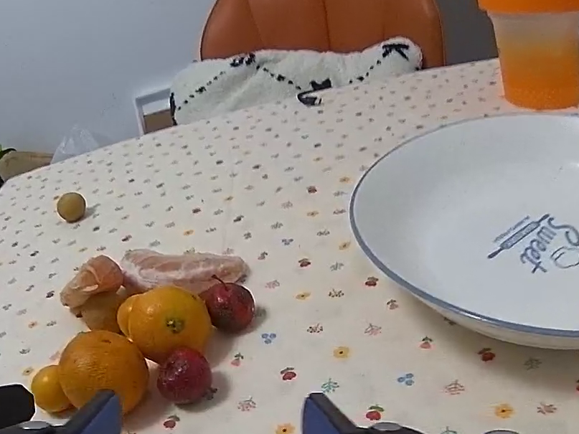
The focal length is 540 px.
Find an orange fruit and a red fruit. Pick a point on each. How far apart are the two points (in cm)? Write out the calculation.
Orange fruit: pixel (97, 361), depth ≈ 23.3 cm
Red fruit: pixel (185, 374), depth ≈ 23.1 cm
Difference across the image ≈ 4.0 cm
Depth difference = 23.3 - 23.1 = 0.2 cm
Distance = √(difference across the image² + depth difference²) = √(4.0² + 0.2²) = 4.0 cm
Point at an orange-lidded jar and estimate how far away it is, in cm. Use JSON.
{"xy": [536, 14], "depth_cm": 33.3}
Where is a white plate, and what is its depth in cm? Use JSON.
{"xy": [559, 231], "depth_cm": 24.4}
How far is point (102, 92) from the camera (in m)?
1.806
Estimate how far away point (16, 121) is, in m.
1.888
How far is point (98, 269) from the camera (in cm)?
29.0
